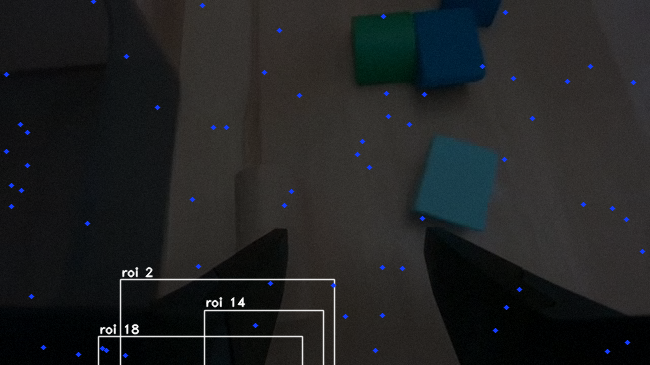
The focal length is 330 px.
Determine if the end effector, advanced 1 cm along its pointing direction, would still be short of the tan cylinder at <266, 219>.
Yes.
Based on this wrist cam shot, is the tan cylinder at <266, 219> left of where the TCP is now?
Yes.
